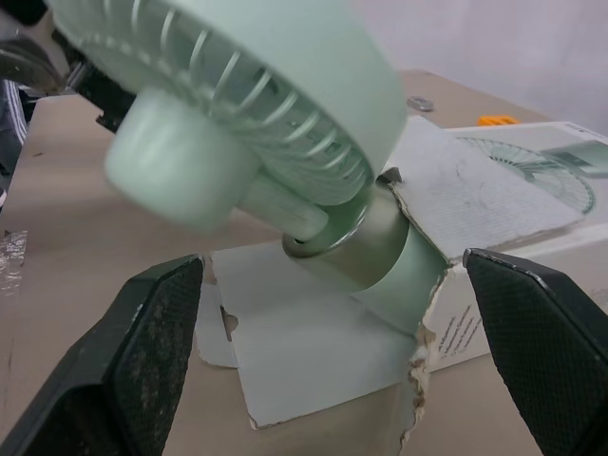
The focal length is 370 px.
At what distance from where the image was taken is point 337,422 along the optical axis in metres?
0.181

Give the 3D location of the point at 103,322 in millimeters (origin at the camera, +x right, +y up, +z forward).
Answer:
(-35, -16, 63)

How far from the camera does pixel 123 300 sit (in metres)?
0.068

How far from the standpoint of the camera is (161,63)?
0.281ft

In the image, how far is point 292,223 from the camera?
0.508 ft

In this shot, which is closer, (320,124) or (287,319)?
(320,124)

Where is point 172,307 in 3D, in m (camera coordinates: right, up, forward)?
(-0.028, -0.016, 0.077)

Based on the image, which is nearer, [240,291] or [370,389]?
[370,389]

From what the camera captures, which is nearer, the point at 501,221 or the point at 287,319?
the point at 501,221

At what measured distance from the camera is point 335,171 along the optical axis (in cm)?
10.7

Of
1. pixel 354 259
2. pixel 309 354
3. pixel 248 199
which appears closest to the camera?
pixel 248 199

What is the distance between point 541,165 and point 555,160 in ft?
0.062

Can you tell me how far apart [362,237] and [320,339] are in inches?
3.33

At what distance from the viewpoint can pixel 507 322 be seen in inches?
3.19

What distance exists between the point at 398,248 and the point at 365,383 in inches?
3.09

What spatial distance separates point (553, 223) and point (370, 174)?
11.6cm

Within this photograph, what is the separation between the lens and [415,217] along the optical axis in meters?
0.175

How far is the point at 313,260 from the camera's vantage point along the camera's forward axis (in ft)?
0.550

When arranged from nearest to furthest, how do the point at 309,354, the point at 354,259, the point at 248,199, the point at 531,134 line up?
1. the point at 248,199
2. the point at 354,259
3. the point at 309,354
4. the point at 531,134

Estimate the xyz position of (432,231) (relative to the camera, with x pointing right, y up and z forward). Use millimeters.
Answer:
(57, 0, 168)

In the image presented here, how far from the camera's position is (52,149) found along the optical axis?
41.0 centimetres

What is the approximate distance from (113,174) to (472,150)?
8.48 inches

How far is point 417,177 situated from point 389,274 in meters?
0.065
